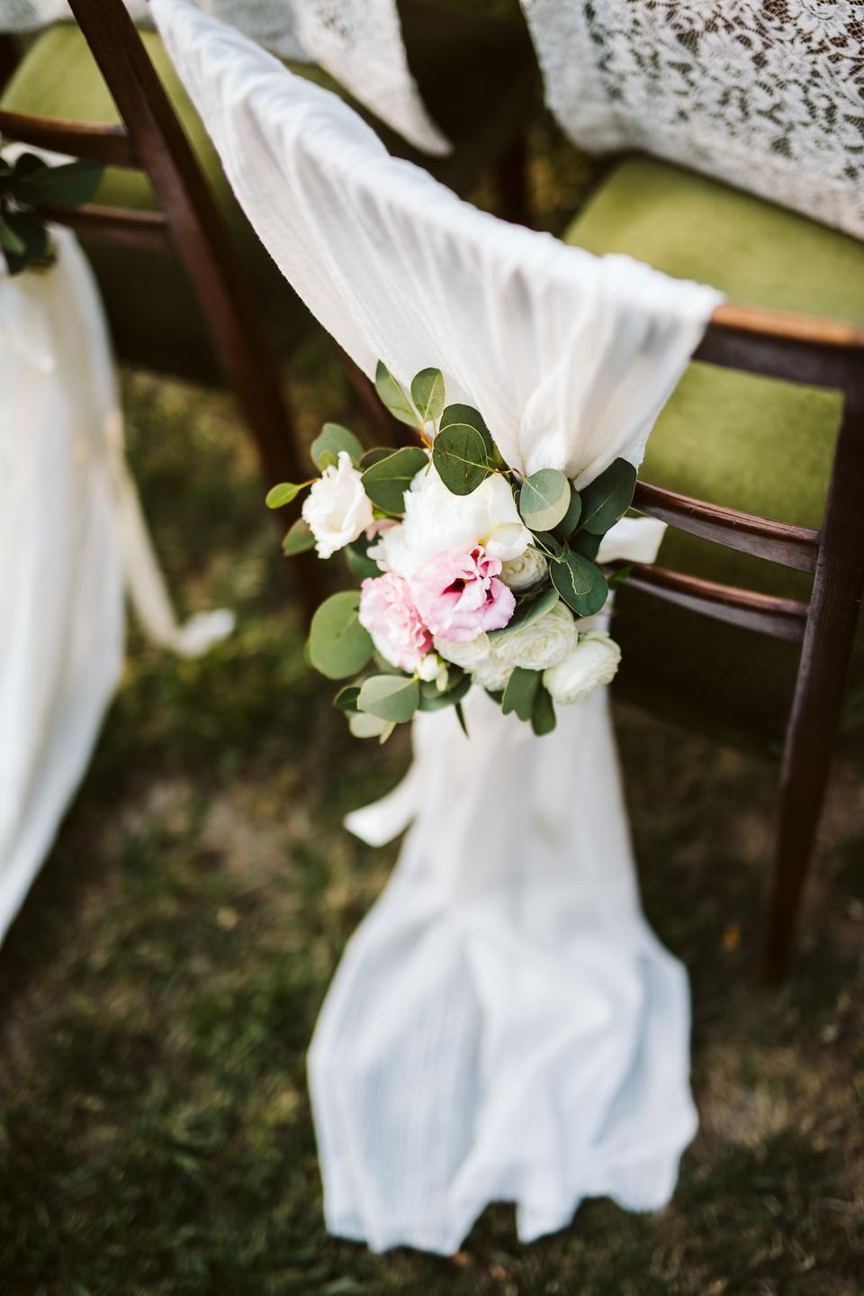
What is the distance between the camera and the green leaf near (58, 185)? Answer in a sentence.
In camera coordinates, the green leaf near (58, 185) has a depth of 108.9 cm.

What is the distance between the camera and the point at (670, 31)? Answer in a sentence.
In camera coordinates, the point at (670, 31) has a depth of 100.6 cm.

What is the distance between the camera and the point at (168, 292)? Answer in a sentence.
In camera coordinates, the point at (168, 292) has a depth of 128.1 cm.

What is the distance between the camera and the chair back slat near (724, 602)? Answer in a sentence.
In camera coordinates, the chair back slat near (724, 602) has a depth of 95.7 cm.

